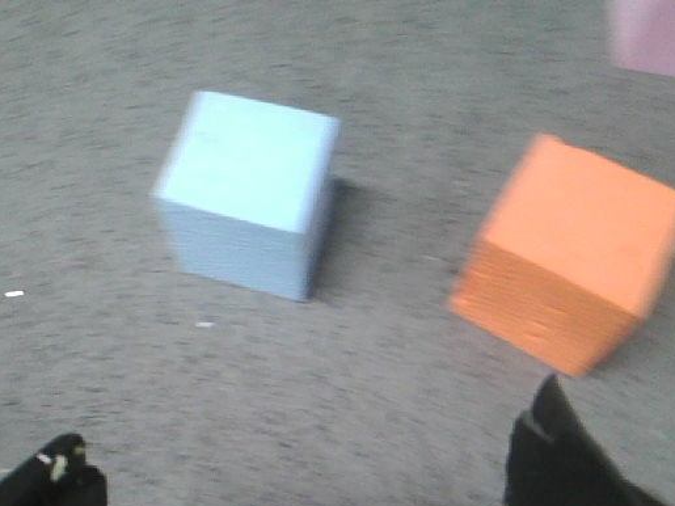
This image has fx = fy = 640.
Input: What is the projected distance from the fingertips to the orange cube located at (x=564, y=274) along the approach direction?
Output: Roughly 12.4cm.
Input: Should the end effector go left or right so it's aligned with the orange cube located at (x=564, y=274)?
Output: right
